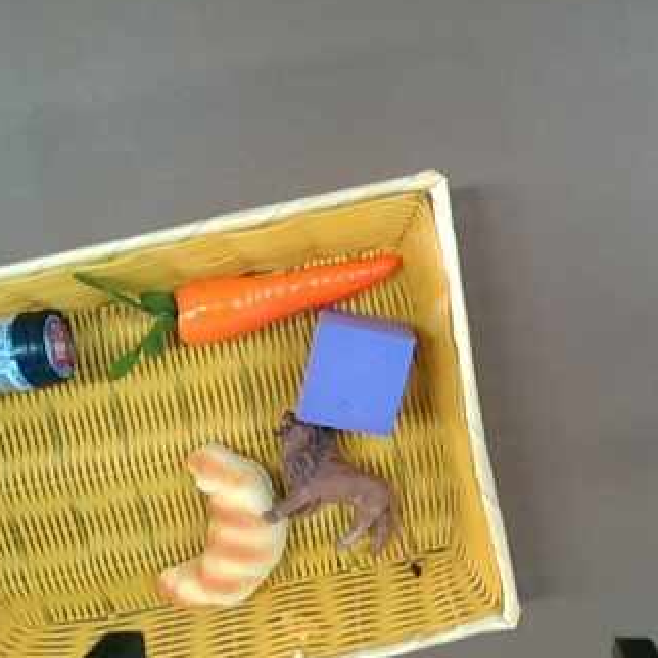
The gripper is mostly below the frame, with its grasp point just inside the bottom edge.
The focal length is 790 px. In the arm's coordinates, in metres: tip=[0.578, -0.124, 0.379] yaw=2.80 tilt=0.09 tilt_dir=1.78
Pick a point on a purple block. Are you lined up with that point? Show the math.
Purple block: at (360, 358)
Where the gripper would land: (392, 368)
Error right in the image: about -0.019 m
Error up in the image: about 0.007 m
Image right, in the arm's axes = (cos(yaw), sin(yaw)) = (cos(2.80), sin(2.80)) = (-0.942, 0.335)
Image up, in the arm's axes = (-sin(yaw), cos(yaw)) = (-0.335, -0.942)
Move = error right * image right + error up * image up = -0.019 * (-0.942, 0.335) + 0.007 * (-0.335, -0.942) = (0.016, -0.013) m
Goal = tip + move = (0.578, -0.124) + (0.016, -0.013) = (0.594, -0.137) m
Distance to move = sqrt(0.016^2 + (-0.013)^2) = 0.021 m
Lined up (within 0.02 m)? 0.021 >= 0.02, so no
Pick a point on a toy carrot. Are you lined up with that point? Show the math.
Toy carrot: at (211, 311)
Where the gripper would land: (392, 368)
Error right in the image: about -0.111 m
Error up in the image: about 0.034 m
Image right, in the arm's axes = (cos(yaw), sin(yaw)) = (cos(2.80), sin(2.80)) = (-0.942, 0.335)
Image up, in the arm's axes = (-sin(yaw), cos(yaw)) = (-0.335, -0.942)
Move = error right * image right + error up * image up = -0.111 * (-0.942, 0.335) + 0.034 * (-0.335, -0.942) = (0.093, -0.069) m
Goal = tip + move = (0.578, -0.124) + (0.093, -0.069) = (0.671, -0.193) m
Distance to move = sqrt(0.093^2 + (-0.069)^2) = 0.116 m
Lined up (within 0.02 m)? 0.116 >= 0.02, so no
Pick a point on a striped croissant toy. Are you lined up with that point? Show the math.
Striped croissant toy: at (246, 546)
Where the gripper would land: (392, 368)
Error right in the image: about -0.100 m
Error up in the image: about -0.122 m
Image right, in the arm's axes = (cos(yaw), sin(yaw)) = (cos(2.80), sin(2.80)) = (-0.942, 0.335)
Image up, in the arm's axes = (-sin(yaw), cos(yaw)) = (-0.335, -0.942)
Move = error right * image right + error up * image up = -0.100 * (-0.942, 0.335) + (-0.122) * (-0.335, -0.942) = (0.135, 0.081) m
Goal = tip + move = (0.578, -0.124) + (0.135, 0.081) = (0.713, -0.043) m
Distance to move = sqrt(0.135^2 + 0.081^2) = 0.157 m
Lined up (within 0.02 m)? 0.157 >= 0.02, so no
